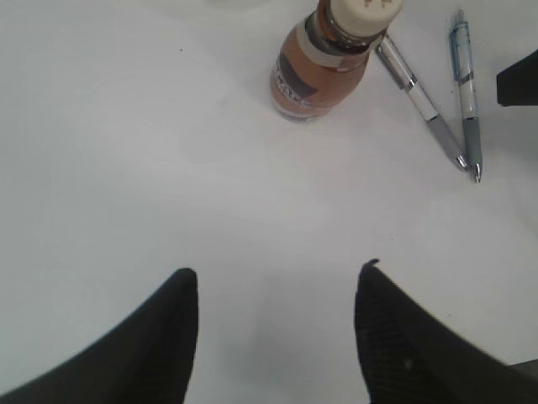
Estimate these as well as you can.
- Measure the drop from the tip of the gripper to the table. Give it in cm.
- About 22.4 centimeters
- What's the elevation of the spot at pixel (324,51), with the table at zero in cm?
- About 12.3 centimeters
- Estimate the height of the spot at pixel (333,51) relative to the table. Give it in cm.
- About 12.8 centimeters
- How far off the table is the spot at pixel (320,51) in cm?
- About 12.0 centimeters
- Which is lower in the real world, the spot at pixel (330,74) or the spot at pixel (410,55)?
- The spot at pixel (410,55)
